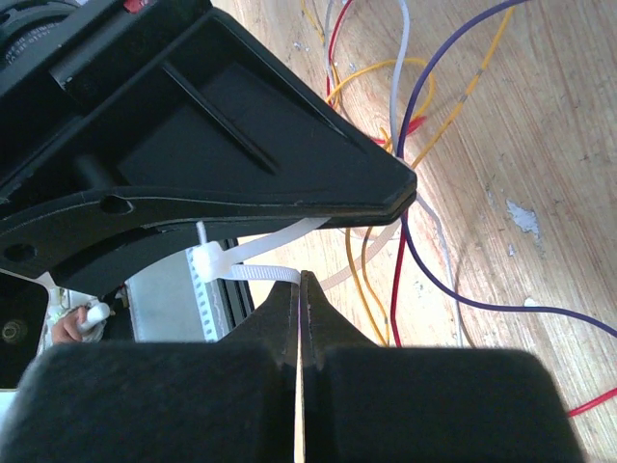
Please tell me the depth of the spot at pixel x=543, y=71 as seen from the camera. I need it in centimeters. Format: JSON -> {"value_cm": 14.2}
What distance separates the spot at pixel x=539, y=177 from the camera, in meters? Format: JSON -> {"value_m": 0.146}
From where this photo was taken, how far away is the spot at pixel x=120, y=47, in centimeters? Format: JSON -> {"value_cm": 10.5}
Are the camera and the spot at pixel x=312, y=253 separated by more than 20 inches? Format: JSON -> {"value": false}
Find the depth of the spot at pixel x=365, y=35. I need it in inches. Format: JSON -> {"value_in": 8.3}
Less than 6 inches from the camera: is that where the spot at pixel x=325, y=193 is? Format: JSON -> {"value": true}
